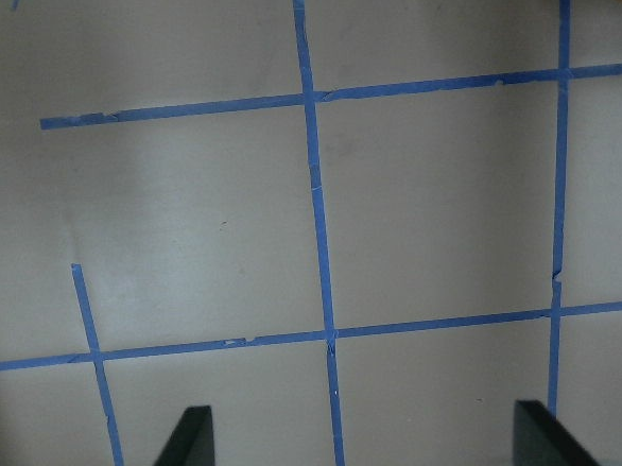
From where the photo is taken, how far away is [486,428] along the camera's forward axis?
544 mm

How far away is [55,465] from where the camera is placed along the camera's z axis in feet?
1.822

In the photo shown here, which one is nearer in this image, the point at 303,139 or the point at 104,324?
the point at 303,139

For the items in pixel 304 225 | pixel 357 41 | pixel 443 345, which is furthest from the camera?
pixel 443 345

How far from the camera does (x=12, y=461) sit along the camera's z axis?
1.818 ft

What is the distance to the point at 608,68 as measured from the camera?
17.59 inches

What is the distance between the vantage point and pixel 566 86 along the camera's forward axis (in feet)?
1.480

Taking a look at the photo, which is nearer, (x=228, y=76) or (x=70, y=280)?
(x=228, y=76)

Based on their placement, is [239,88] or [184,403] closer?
[239,88]

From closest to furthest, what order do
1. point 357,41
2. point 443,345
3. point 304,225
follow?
point 357,41 → point 304,225 → point 443,345

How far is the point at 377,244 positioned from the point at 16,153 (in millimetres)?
353

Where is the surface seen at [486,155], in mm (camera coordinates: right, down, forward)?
(167, -74, 467)

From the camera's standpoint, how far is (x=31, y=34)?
442mm

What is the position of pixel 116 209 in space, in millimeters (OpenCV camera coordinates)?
(-188, -22, 481)

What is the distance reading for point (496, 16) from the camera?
43.6 cm

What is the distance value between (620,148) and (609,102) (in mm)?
46

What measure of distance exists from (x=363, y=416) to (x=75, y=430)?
315mm

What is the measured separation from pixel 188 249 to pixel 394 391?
0.869 ft

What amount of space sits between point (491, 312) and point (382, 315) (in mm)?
114

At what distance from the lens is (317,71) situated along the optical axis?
0.449 meters

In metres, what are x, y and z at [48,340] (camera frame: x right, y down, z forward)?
(-0.272, 0.111, 0.516)

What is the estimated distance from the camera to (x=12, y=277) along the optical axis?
1.638 feet

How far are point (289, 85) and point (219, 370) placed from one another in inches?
11.83
